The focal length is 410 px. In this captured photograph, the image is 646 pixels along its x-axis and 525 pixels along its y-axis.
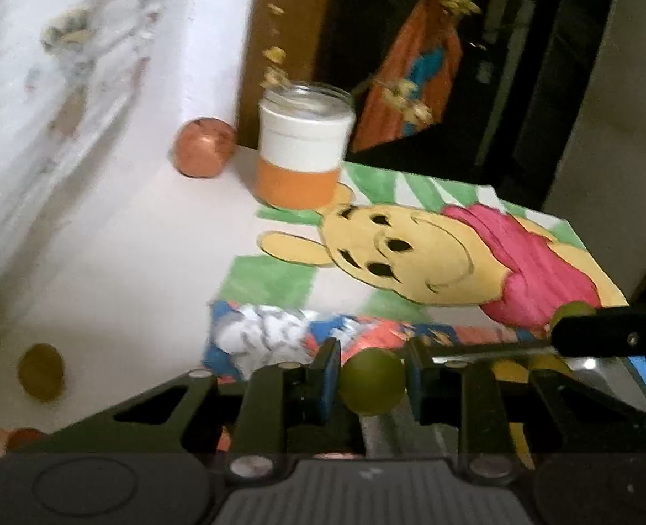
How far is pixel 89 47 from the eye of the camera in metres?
0.183

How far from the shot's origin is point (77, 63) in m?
0.177

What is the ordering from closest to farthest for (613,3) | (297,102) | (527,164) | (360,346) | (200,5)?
(360,346) < (297,102) < (200,5) < (613,3) < (527,164)

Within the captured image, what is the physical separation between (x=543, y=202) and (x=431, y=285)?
1.497 metres

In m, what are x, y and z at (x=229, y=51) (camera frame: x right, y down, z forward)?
(-0.108, -0.228, 0.399)

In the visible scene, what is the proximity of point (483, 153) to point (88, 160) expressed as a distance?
235.0 centimetres

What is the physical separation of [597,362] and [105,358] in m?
0.321

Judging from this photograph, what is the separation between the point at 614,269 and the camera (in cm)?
100.6

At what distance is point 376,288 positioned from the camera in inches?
12.10

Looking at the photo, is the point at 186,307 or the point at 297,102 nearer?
the point at 186,307

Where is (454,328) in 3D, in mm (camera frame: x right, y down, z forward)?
(86, 44, 259)

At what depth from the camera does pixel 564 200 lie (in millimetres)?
1347

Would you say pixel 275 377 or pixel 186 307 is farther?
pixel 186 307

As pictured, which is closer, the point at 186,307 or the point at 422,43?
the point at 186,307

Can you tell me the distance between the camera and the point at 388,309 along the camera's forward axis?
0.287 m

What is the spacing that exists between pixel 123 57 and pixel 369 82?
1.844ft

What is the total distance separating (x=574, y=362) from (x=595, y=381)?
21 mm

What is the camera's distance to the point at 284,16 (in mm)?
372

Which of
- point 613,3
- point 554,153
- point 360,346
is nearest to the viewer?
point 360,346

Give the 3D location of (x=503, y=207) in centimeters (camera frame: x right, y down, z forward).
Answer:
(21.5, -6.5, 45.2)

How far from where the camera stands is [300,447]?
18.6cm

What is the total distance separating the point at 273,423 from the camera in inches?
3.10

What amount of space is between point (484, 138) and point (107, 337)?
2.395 m
